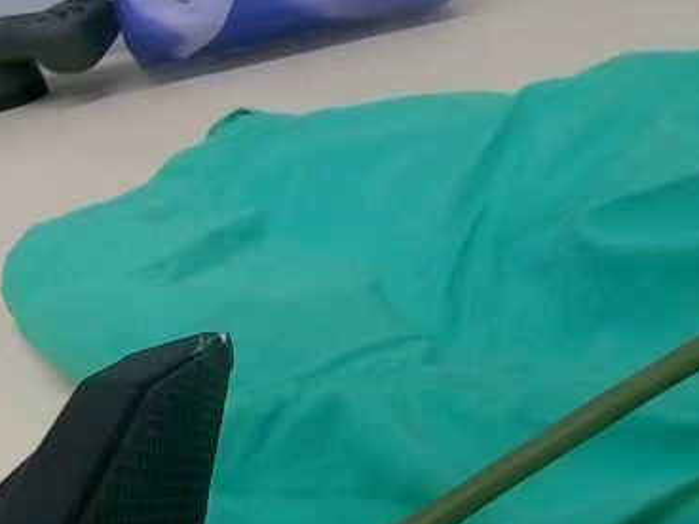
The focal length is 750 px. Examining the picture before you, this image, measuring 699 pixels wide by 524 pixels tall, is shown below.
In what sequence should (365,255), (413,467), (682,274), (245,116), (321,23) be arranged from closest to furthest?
(413,467), (682,274), (365,255), (245,116), (321,23)

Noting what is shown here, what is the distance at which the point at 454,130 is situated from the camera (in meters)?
0.301

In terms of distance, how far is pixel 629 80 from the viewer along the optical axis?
285 mm

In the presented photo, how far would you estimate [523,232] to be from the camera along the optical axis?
225 millimetres

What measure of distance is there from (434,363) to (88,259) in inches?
5.35

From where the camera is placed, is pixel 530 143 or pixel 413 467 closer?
pixel 413 467

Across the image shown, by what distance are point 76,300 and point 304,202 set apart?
0.301 ft

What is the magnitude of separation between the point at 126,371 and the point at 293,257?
0.166 m

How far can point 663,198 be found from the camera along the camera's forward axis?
209 millimetres

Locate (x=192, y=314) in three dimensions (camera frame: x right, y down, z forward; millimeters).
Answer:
(-44, 15, 216)

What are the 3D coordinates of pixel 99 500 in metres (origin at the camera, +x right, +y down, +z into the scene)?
(-0.021, 0.020, 0.065)

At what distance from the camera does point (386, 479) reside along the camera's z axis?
5.52 inches

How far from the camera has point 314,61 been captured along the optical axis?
0.516 meters

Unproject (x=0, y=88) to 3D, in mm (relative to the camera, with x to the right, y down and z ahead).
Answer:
(-243, -122, 550)

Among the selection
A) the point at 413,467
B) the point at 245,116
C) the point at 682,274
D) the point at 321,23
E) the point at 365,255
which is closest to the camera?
the point at 413,467

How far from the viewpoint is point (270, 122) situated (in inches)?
14.51

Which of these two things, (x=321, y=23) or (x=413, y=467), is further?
(x=321, y=23)

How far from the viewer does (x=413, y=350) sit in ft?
0.613

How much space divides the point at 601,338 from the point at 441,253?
2.52 inches

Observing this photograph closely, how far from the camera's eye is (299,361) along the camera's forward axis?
187 millimetres

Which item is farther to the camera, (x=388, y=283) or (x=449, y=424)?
(x=388, y=283)

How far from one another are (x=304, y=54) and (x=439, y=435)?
0.434 meters

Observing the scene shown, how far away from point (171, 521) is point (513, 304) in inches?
5.37
